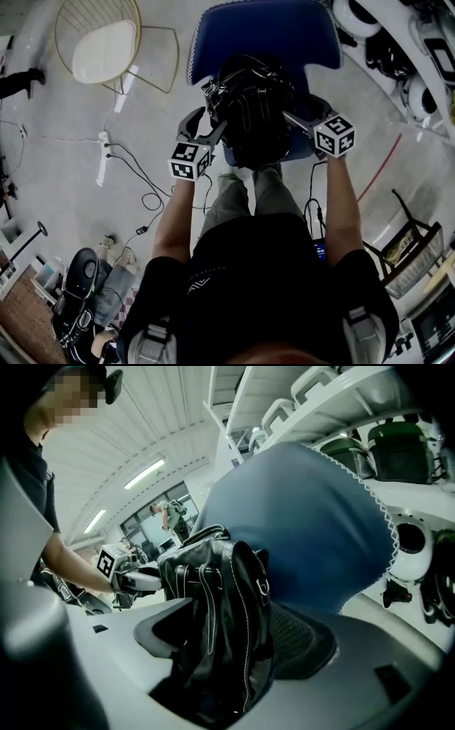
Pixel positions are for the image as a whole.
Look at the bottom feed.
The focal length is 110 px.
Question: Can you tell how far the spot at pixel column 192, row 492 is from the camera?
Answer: 3.801 metres or so.

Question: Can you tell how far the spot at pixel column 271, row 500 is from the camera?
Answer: 0.183 metres or so.

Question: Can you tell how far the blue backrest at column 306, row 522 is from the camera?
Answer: 0.146 metres or so.

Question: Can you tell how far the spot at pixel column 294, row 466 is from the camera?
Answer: 0.145 metres or so.

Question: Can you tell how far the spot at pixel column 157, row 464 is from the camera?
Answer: 2.047 metres or so.

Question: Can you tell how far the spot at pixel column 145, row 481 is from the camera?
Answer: 2.815 metres or so.

